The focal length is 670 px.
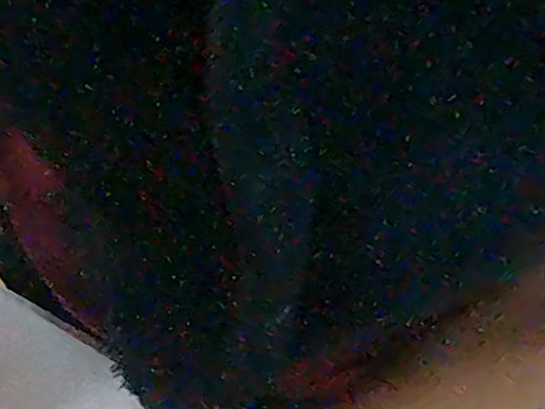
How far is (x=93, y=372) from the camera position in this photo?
0.465 m

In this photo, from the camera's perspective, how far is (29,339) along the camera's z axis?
1.489 ft

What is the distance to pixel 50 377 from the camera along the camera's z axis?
45.5cm

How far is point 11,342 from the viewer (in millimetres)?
448
